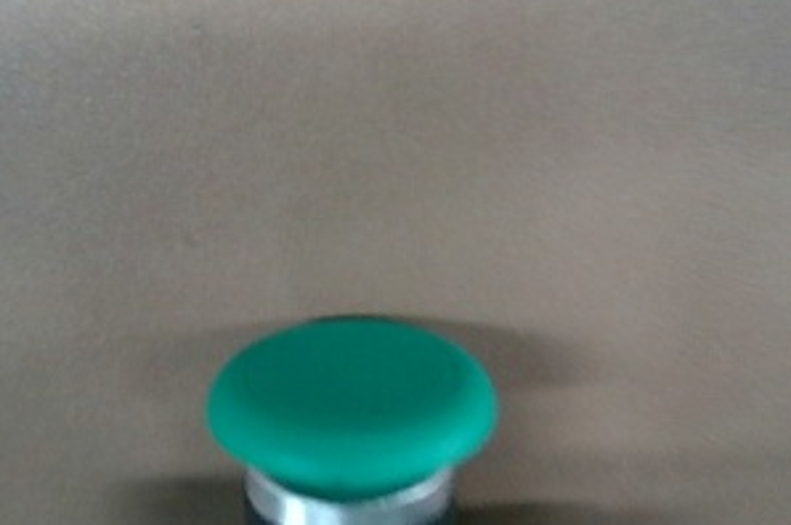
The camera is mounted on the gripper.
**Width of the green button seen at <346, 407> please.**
3.8 cm.

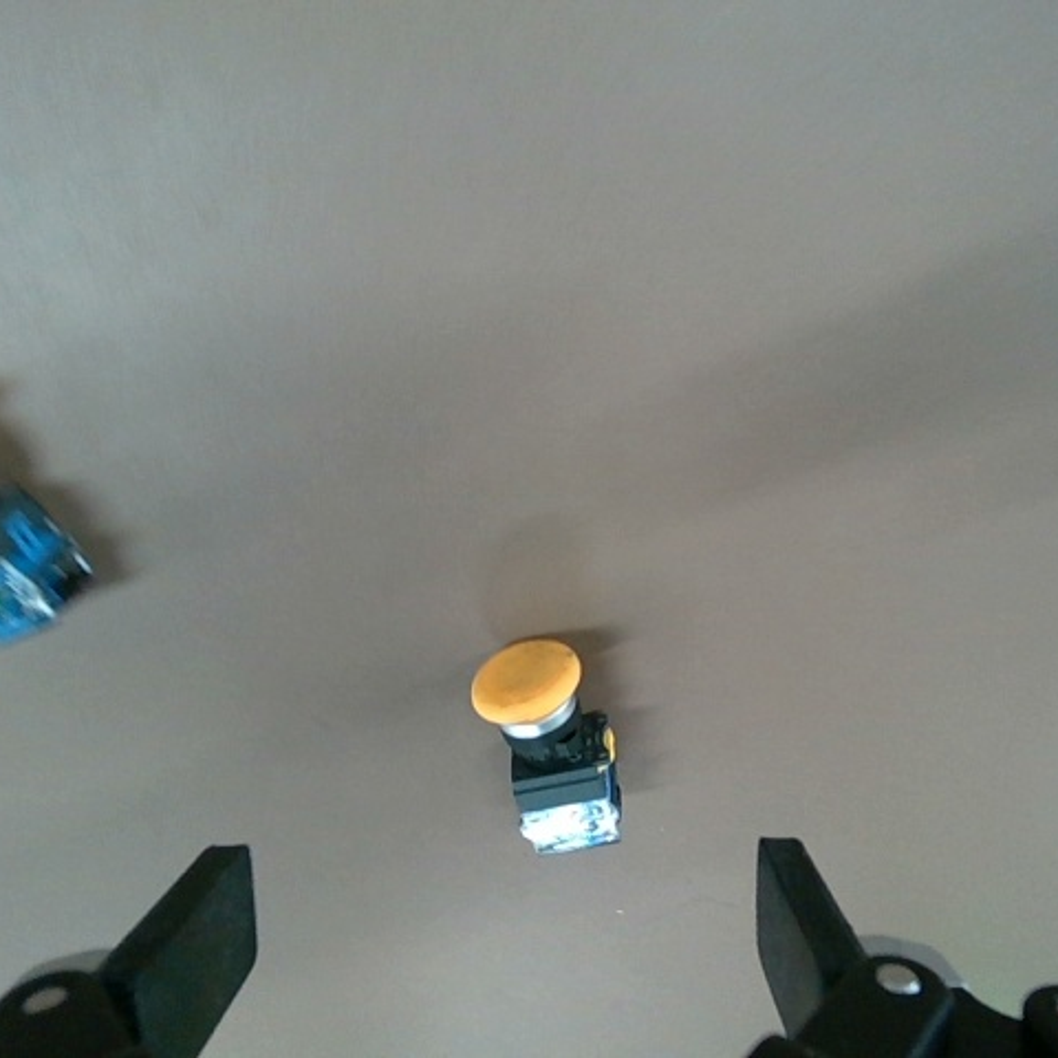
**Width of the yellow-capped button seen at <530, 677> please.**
3.6 cm.

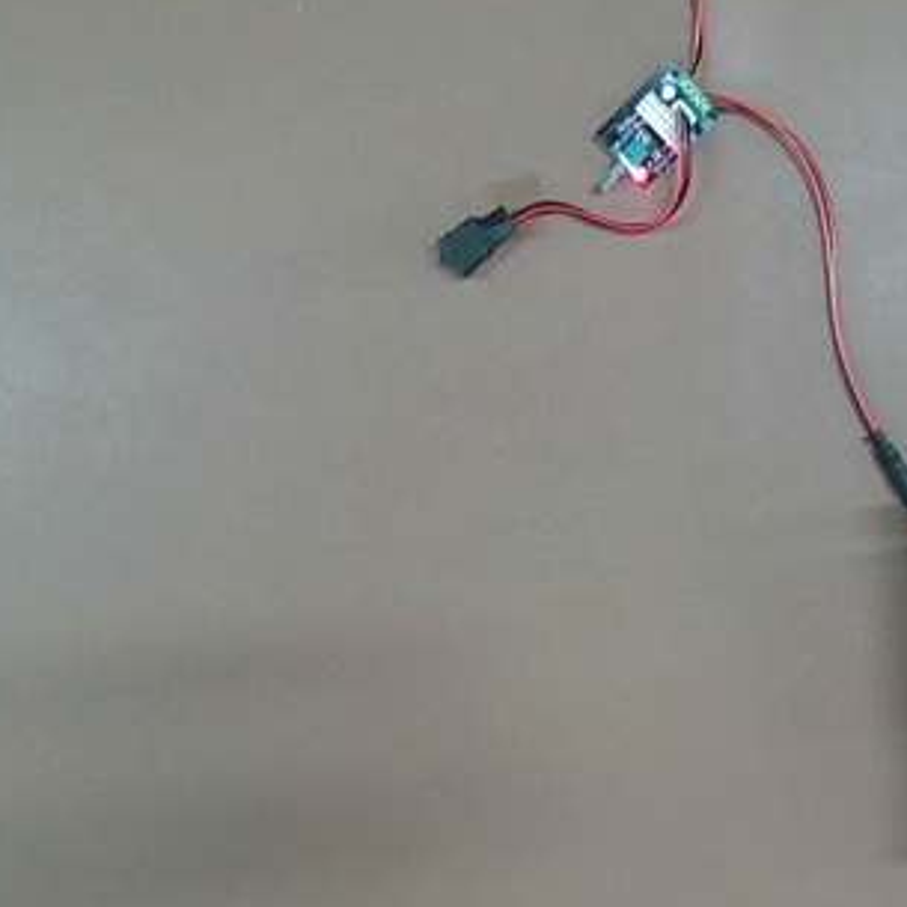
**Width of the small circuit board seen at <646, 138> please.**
3.6 cm.

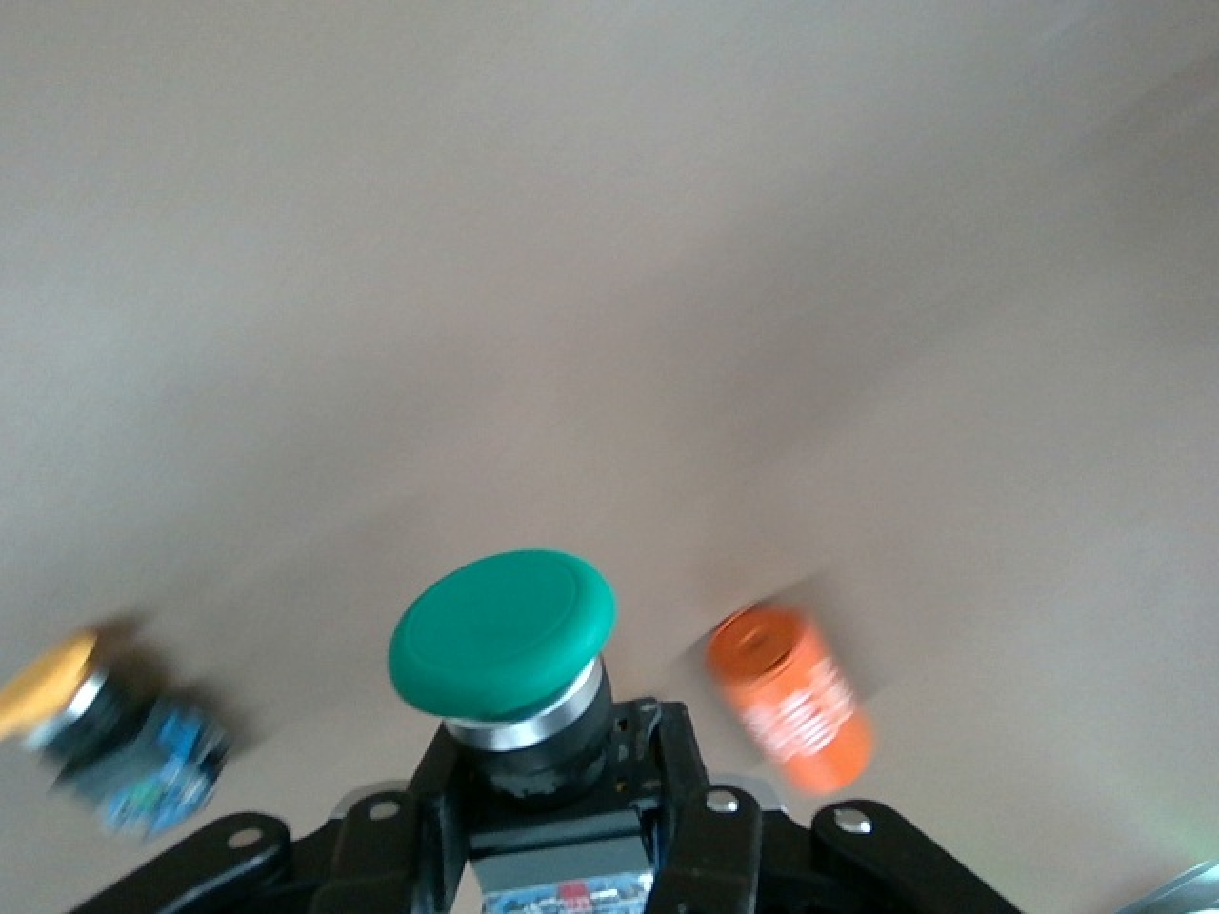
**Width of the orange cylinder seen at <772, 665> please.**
4.7 cm.

